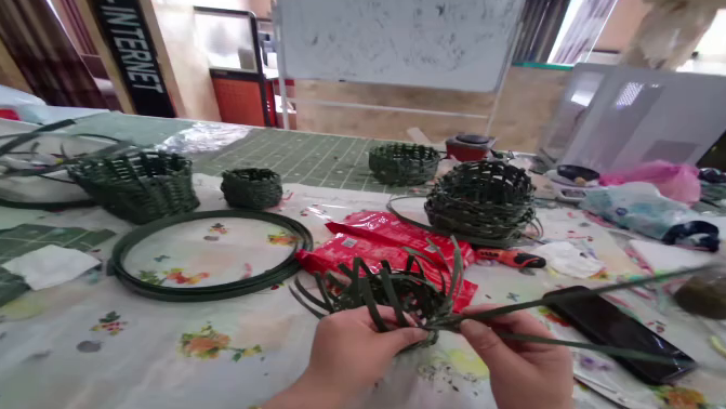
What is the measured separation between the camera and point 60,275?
42.9 cm

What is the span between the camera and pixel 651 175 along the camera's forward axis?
0.832 m

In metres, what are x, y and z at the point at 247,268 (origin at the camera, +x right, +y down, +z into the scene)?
(-0.161, 0.121, 0.471)

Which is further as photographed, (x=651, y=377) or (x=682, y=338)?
(x=682, y=338)

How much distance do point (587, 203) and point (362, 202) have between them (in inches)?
19.57

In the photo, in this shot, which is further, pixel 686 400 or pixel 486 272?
pixel 486 272

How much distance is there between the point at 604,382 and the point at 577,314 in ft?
0.385

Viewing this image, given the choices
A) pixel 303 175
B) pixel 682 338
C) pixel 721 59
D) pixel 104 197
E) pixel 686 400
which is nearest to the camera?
pixel 686 400

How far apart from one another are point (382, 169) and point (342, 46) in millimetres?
1577

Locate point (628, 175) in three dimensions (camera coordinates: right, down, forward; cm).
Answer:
(69.2, -9.5, 88.4)

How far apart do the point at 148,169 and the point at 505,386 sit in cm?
70.9

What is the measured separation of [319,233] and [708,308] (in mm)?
582

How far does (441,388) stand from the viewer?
0.288 m

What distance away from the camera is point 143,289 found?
42.2 centimetres

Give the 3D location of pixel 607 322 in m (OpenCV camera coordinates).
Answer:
(0.313, 0.198, 0.385)

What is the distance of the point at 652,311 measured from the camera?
0.416m

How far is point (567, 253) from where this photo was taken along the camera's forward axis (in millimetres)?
537

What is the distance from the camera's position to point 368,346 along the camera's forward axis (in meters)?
0.236

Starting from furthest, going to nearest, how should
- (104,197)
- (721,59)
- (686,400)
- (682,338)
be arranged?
(721,59), (104,197), (682,338), (686,400)

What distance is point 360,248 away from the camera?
473mm

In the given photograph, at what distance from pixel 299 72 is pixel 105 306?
205.8 cm

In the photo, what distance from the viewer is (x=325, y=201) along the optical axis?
2.322 feet

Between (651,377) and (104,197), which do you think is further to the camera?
(104,197)
